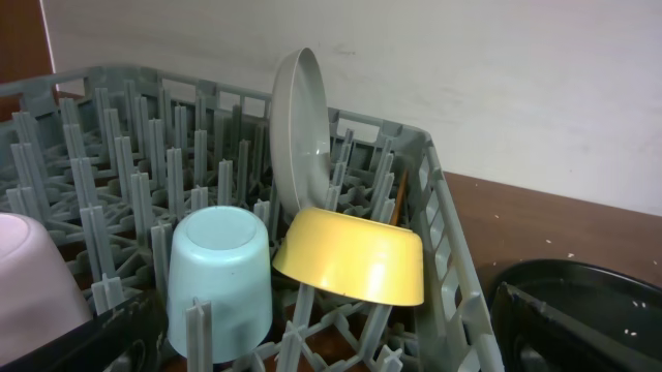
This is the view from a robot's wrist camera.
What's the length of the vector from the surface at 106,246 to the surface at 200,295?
around 12.3 centimeters
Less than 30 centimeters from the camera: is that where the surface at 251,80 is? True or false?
false
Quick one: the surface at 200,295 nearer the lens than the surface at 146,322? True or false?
false
